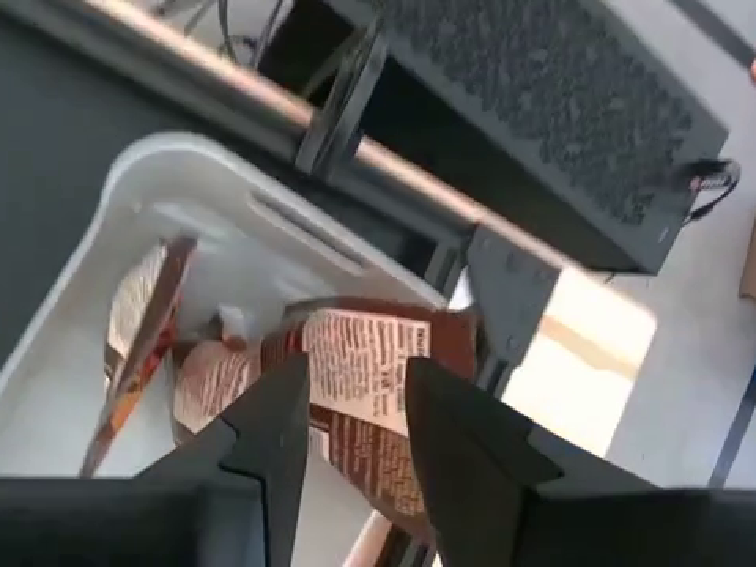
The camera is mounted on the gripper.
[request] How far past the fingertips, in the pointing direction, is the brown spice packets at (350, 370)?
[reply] Still 2.7 inches.
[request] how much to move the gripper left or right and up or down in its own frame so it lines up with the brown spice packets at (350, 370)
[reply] The gripper should go 0.1 inches right and 1.5 inches down.
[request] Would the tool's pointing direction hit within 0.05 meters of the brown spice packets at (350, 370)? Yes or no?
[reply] yes
